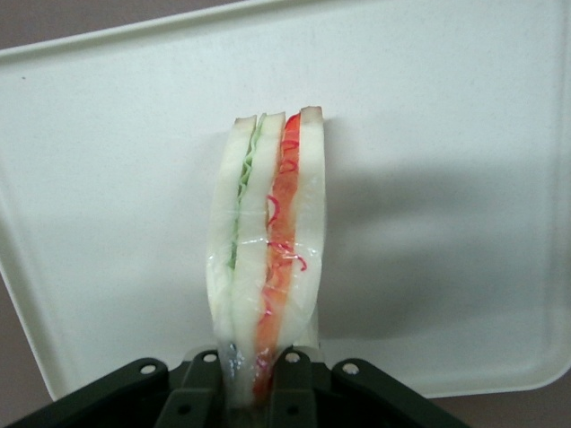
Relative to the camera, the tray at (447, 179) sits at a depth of 0.212 meters.
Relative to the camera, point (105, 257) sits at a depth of 0.243 meters.
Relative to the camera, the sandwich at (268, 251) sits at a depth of 0.129 meters.
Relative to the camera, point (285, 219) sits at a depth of 0.134 meters.
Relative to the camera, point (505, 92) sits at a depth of 0.198 meters.
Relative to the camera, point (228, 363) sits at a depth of 0.116 meters.
